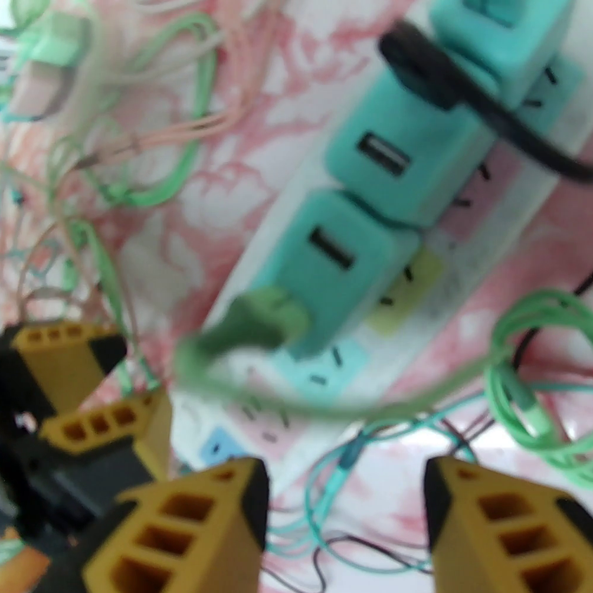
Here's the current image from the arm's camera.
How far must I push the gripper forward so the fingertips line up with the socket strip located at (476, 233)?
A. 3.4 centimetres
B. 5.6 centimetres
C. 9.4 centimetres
B.
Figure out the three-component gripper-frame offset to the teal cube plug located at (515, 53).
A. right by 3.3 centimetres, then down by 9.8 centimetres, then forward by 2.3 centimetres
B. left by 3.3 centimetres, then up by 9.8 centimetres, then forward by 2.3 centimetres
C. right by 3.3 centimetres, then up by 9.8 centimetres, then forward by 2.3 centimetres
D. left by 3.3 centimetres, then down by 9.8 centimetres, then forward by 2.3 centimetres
C.
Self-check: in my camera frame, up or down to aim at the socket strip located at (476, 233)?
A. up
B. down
A.
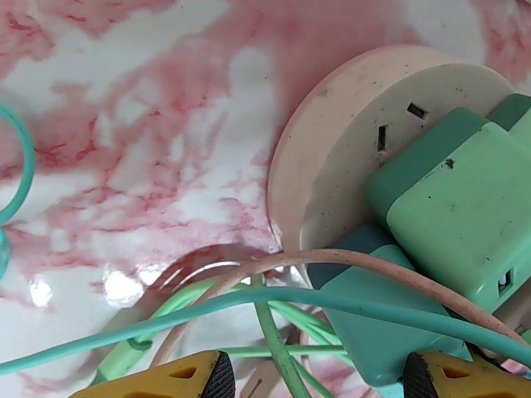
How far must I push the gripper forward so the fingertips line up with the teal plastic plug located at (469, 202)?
2.1 centimetres.
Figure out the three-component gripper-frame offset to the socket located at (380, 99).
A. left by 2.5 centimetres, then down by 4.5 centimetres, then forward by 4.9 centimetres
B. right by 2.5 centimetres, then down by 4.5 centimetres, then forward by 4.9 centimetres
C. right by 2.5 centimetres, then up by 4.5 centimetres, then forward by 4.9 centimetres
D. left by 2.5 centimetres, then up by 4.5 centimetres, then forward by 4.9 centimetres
C.
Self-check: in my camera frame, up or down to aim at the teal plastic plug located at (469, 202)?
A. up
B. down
A.
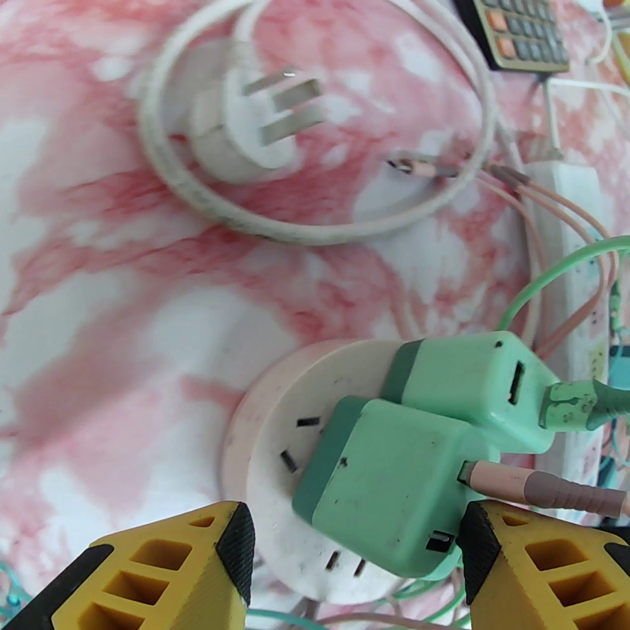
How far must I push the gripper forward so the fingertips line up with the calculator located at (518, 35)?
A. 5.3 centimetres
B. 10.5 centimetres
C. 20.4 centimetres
C.
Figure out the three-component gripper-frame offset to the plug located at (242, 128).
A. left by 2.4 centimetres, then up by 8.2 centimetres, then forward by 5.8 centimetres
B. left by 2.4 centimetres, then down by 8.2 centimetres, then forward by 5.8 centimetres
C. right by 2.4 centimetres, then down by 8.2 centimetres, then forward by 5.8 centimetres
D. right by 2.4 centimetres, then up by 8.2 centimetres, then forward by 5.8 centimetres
A.
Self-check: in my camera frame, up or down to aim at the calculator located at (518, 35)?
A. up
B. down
A.
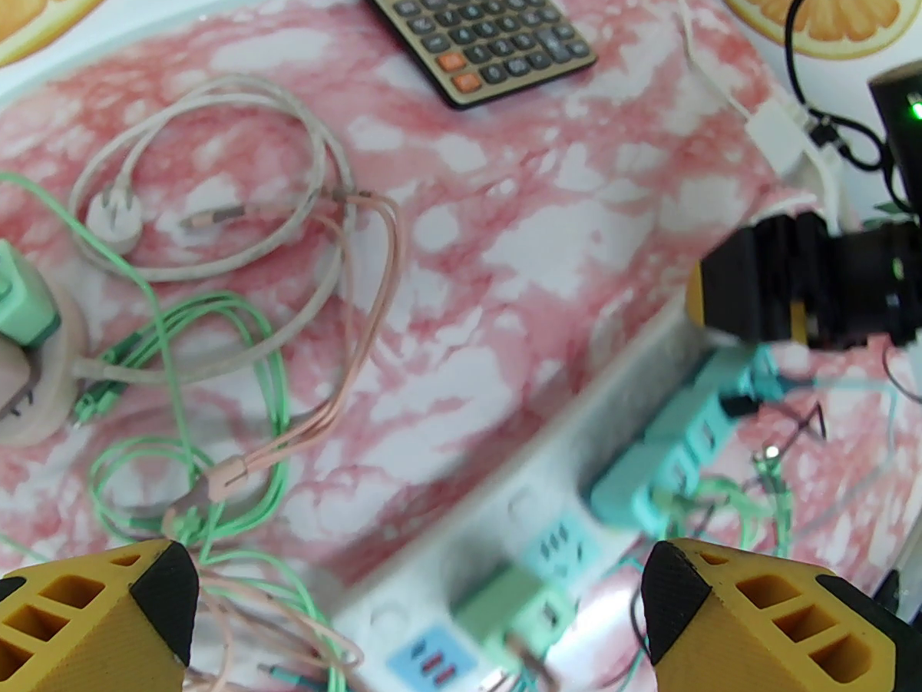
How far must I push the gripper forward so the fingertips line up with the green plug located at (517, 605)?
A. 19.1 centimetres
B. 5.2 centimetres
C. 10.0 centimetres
B.
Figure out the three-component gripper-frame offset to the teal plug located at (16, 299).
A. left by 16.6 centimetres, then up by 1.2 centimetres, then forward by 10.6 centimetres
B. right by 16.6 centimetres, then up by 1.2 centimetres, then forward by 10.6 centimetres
A.
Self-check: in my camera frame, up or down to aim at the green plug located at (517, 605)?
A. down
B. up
A.
